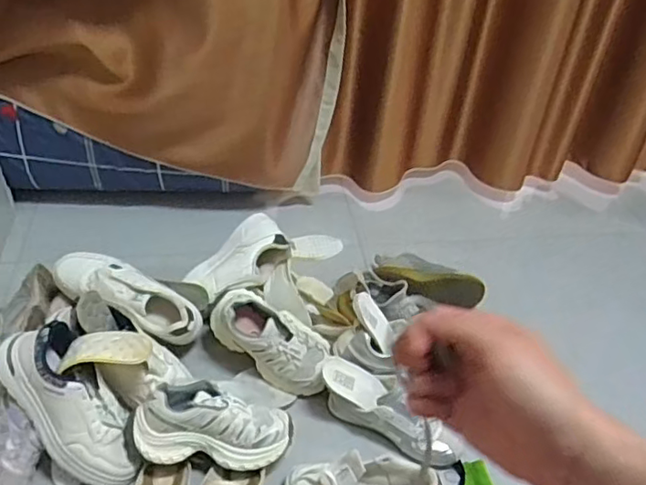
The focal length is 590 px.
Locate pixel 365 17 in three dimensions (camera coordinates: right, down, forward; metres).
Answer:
(0.097, -0.521, 1.384)

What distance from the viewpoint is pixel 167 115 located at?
1317mm

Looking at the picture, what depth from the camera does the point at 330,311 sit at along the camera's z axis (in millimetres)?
1225

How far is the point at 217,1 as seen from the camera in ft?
3.73

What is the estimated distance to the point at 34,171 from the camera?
145.9 cm

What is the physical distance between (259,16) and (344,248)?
60.3cm

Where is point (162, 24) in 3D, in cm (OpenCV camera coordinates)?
(-31.6, -42.9, 116.7)

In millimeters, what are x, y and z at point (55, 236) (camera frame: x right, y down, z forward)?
(-669, -16, 1477)

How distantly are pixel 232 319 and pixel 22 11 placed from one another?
75.5 centimetres

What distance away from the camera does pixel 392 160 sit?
5.399 ft

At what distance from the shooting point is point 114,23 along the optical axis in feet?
3.88

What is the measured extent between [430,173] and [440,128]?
139 millimetres

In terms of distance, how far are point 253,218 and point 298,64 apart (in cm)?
34.5

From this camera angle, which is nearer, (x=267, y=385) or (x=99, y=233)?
(x=267, y=385)

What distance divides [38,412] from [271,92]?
0.77 meters

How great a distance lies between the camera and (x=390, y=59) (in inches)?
55.58

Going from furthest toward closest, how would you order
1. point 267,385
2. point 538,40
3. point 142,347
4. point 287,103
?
point 538,40, point 287,103, point 267,385, point 142,347

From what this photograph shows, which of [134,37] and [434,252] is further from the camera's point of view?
[434,252]

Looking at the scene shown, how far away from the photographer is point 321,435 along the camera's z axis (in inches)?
43.24

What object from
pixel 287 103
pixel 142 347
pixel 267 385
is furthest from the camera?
pixel 287 103

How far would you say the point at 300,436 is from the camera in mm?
1098

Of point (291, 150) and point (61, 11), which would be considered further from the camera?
point (291, 150)

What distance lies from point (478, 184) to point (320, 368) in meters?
0.92
